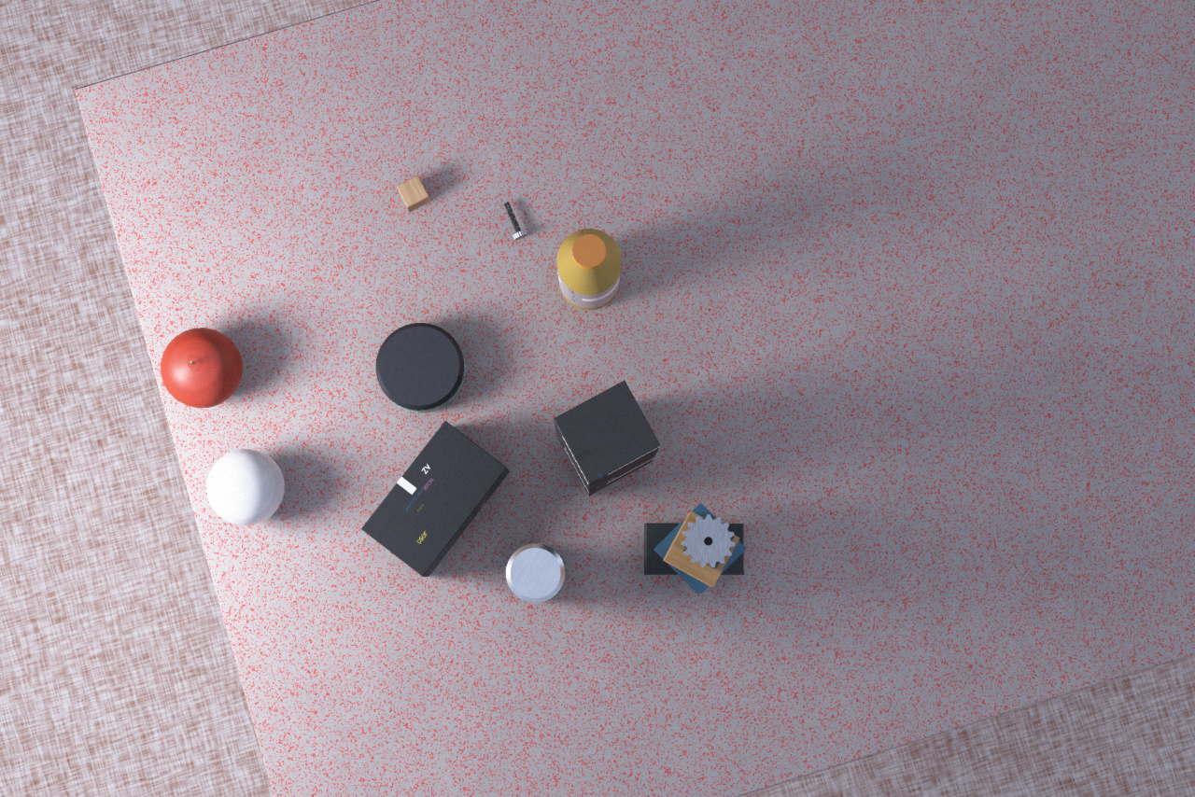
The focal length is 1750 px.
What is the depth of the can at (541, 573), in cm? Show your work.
Actual size ≈ 5.3 cm
Edges: (506, 573), (566, 573)
Size in pixels = 566 − 506 = 60 px
Depth = focal length × actual size ÷ size in pixels = 1750 × 5.3 ÷ 60 = 154.6 cm
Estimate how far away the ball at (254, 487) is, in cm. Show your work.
Actual size ≈ 7.1 cm
Edges: (206, 487), (284, 487)
Size in pixels = 284 − 206 = 78 px
Depth = focal length × actual size ÷ size in pixels = 1750 × 7.1 ÷ 78 = 159.3 cm
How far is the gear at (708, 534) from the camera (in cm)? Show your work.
Actual size ≈ 4.2 cm
Edges: (708, 514), (708, 563)
Size in pixels = 563 − 514 = 49 px
Depth = focal length × actual size ÷ size in pixels = 1750 × 4.2 ÷ 49 = 150.0 cm
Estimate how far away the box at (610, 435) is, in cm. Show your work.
Actual size ≈ 7.5 cm
Edges: (568, 458), (645, 417)
Size in pixels = √((645 − 568)² + (458 − 417)²) = 87 px
Depth = focal length × actual size ÷ size in pixels = 1750 × 7.5 ÷ 87 = 150.9 cm
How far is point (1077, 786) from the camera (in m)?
2.33
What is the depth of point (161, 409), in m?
2.38
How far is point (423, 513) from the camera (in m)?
1.64
